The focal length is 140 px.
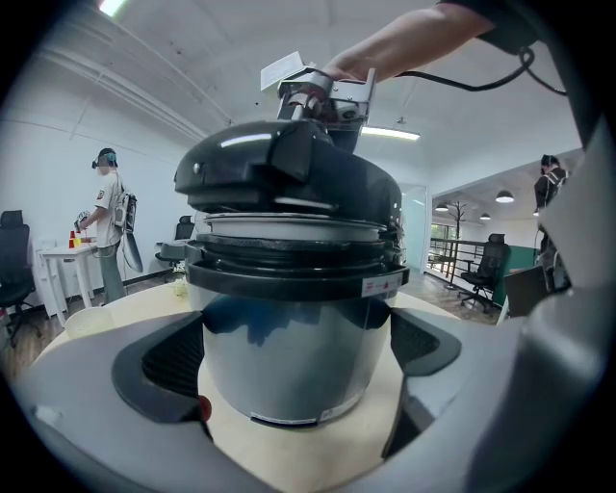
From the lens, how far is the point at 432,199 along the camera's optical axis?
3.473 m

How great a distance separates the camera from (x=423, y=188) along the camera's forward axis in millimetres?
3320

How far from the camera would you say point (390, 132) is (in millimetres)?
2151

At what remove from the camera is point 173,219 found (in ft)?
7.787

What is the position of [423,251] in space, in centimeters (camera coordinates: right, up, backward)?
(337.5, -20.5, -346.0)

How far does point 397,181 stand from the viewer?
3422 mm

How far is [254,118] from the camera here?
9.098 ft

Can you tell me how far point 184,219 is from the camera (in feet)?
8.020

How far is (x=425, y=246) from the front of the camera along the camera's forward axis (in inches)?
133.94

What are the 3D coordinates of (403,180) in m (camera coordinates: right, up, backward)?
(2.764, 1.792, -3.389)

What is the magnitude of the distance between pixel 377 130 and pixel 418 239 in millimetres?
3114

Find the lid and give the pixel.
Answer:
(289, 179)

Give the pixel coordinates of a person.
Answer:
(108, 225)
